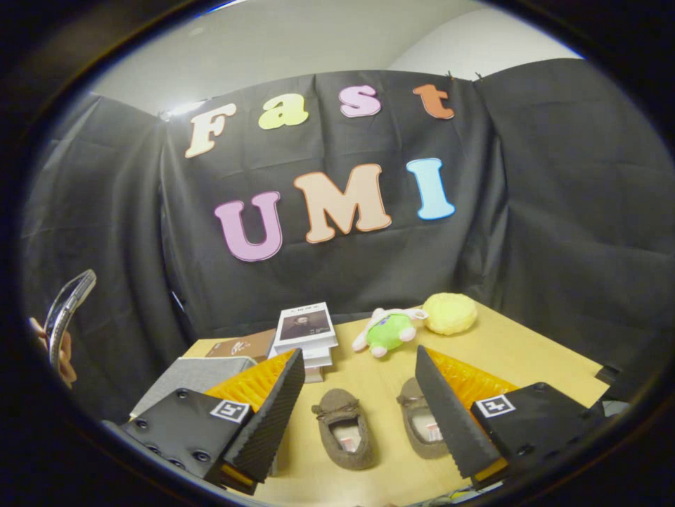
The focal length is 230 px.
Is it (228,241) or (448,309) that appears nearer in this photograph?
(448,309)

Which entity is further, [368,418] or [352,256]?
[352,256]

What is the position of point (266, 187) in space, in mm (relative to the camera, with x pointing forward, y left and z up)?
(981, 330, 342)

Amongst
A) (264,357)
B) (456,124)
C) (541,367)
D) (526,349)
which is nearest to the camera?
(541,367)

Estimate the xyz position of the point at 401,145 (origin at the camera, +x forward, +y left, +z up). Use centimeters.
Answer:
(90.5, -27.4, 56.2)

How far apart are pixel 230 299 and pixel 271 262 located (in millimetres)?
313

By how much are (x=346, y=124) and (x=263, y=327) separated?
117.6 centimetres

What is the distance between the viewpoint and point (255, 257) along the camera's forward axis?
1.021 metres

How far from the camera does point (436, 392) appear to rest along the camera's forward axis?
3.40 inches

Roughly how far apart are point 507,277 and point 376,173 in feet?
2.660

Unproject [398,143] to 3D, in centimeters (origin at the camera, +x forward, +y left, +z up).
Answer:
(90.6, -25.8, 57.4)

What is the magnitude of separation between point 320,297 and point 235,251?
0.476 m

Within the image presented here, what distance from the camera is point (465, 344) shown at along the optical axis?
0.524 meters

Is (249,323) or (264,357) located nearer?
(264,357)

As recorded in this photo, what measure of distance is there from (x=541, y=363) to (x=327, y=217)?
964 mm

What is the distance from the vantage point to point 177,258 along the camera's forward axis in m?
0.984

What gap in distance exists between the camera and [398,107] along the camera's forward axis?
877 mm

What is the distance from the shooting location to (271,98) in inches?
36.35

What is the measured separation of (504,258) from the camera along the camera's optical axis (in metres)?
0.850

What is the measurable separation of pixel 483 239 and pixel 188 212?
1.420 m

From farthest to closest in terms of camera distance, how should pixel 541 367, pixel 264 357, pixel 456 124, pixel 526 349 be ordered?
pixel 456 124
pixel 264 357
pixel 526 349
pixel 541 367

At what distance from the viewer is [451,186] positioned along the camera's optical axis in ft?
2.907

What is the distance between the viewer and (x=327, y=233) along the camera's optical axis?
982 millimetres
